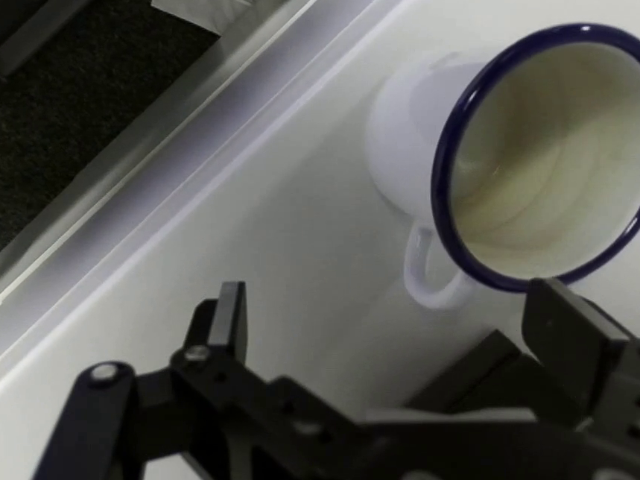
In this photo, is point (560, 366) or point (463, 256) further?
point (463, 256)

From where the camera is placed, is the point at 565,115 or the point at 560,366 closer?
the point at 560,366

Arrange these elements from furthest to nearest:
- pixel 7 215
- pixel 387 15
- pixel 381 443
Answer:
pixel 7 215 → pixel 387 15 → pixel 381 443

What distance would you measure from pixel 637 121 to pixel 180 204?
18.7 cm

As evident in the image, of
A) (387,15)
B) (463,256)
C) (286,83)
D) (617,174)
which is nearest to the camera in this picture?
(463,256)

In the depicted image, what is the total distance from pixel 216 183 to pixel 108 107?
91.3cm

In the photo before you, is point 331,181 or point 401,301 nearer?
point 331,181

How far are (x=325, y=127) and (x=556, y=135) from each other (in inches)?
3.92

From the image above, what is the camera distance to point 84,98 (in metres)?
0.999

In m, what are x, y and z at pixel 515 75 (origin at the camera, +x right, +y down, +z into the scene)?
(0.084, -0.071, 0.227)

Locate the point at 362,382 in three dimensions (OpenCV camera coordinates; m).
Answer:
(0.023, 0.080, 0.289)

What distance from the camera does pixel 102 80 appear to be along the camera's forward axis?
3.270 ft

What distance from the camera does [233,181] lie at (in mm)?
230

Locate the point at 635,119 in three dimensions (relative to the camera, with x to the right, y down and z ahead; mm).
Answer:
(114, -44, 194)

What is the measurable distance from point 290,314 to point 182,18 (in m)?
0.917

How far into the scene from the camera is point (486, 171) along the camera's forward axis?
253mm

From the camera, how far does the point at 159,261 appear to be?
233 mm

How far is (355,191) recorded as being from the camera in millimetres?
249

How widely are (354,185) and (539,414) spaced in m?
0.138

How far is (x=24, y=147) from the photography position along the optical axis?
1.000 m

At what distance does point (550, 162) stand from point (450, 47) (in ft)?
0.225

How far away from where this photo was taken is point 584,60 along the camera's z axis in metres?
0.185

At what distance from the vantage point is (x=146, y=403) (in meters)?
0.106
